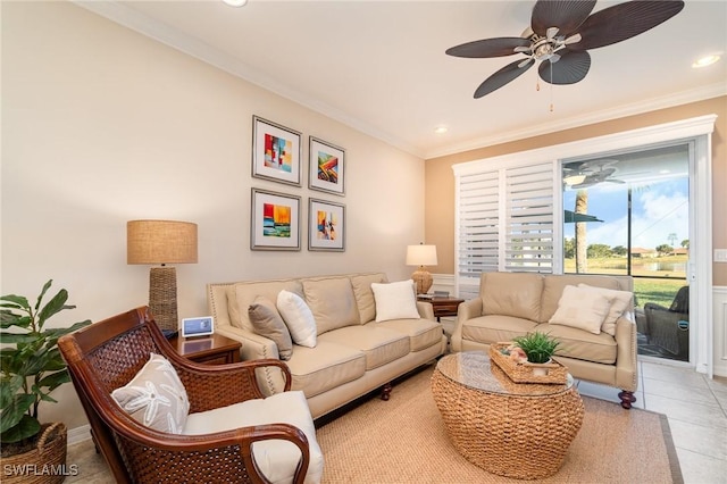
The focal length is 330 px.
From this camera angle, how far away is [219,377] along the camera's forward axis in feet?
5.51

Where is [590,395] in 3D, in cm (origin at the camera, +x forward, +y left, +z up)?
(271, -185, -125)

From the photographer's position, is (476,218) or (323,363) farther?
(476,218)

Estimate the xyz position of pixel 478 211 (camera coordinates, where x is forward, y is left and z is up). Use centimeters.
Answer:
(455, -158, 41)

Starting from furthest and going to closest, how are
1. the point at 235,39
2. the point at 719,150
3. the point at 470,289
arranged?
the point at 470,289, the point at 719,150, the point at 235,39

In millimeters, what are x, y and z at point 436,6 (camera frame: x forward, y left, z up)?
(2131, -469, 1509)

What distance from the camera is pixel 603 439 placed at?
2062mm

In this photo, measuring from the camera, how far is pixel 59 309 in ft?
5.32

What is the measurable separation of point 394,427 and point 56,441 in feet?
5.94

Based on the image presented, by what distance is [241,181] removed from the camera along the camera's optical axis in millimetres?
2834

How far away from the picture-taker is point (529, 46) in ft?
6.54

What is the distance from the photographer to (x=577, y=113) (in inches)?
146

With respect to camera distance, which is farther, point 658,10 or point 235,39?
point 235,39

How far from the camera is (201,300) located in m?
2.57

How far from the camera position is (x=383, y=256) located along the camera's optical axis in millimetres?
4371

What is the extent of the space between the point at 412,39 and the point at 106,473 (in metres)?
3.26

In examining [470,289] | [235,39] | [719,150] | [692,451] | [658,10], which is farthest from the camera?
[470,289]

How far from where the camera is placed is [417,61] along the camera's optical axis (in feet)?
8.92

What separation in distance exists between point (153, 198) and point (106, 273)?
572mm

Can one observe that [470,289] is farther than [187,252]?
Yes

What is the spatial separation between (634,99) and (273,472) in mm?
4414

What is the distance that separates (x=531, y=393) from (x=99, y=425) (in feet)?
5.92

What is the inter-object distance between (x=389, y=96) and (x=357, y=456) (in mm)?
3055
